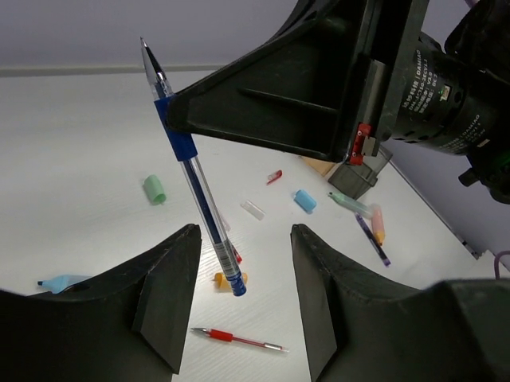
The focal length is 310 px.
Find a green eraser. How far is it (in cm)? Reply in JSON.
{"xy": [153, 187], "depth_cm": 46.8}
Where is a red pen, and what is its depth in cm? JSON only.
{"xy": [213, 333], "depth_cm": 39.1}
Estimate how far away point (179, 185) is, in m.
0.509
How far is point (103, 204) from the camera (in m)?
0.438
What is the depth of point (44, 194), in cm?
41.3
